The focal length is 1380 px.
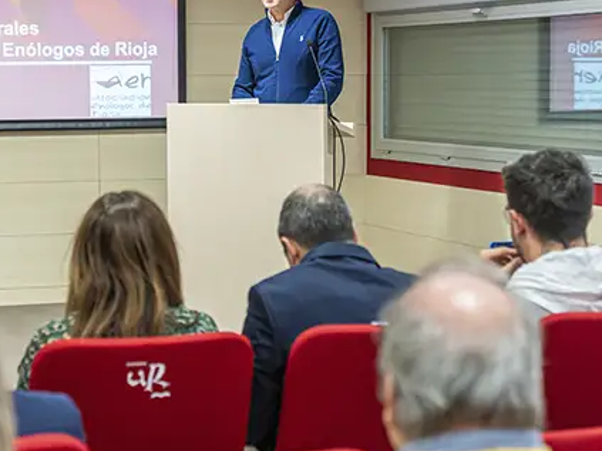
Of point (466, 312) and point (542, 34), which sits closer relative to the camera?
point (466, 312)

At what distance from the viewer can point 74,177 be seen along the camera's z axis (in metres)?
7.82

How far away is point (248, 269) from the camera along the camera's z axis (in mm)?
6242

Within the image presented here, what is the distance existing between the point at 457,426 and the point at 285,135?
450 cm

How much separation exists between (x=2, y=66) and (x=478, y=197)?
106 inches

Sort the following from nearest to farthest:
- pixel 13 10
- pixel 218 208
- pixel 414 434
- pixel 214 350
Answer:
1. pixel 414 434
2. pixel 214 350
3. pixel 218 208
4. pixel 13 10

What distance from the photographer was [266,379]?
135 inches

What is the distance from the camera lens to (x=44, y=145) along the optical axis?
25.4 ft

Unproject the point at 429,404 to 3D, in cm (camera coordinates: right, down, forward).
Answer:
(15, 22, 166)

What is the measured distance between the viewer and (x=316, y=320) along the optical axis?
3464 millimetres

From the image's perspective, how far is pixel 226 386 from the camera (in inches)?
120

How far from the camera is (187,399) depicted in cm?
303

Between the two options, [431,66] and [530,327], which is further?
[431,66]

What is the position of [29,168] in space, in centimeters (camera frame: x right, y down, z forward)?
(-153, -32, 773)

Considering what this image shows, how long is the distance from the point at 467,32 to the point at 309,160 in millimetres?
1737

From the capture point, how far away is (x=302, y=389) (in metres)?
3.14

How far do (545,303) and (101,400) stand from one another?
1235mm

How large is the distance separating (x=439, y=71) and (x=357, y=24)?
2.73ft

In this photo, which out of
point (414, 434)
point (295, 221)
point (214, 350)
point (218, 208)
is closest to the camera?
point (414, 434)

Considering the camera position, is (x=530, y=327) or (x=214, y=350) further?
(x=214, y=350)

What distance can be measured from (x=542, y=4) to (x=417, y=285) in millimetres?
5198

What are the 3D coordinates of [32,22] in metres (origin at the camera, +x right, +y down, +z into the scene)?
(-1.49, -1.12, 7.58)

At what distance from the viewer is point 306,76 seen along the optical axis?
6.73 meters
